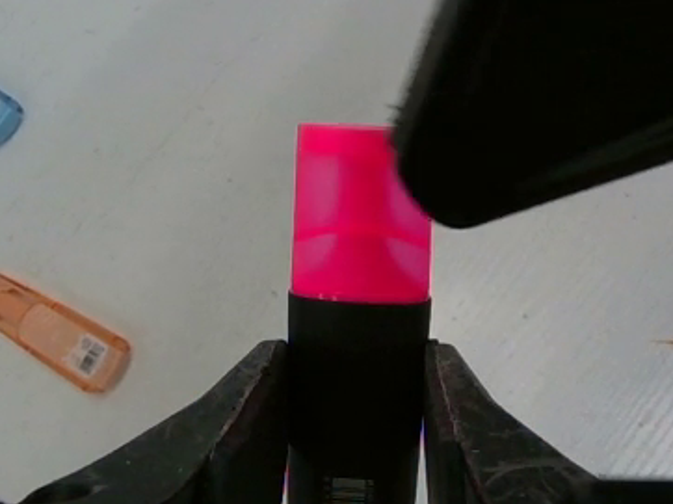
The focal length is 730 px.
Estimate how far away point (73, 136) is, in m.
0.35
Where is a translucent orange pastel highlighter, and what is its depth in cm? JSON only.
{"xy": [56, 335], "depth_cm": 31.9}
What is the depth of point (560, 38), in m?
0.06
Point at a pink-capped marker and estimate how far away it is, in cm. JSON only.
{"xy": [363, 235], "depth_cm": 13.2}
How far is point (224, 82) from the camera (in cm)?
35.4
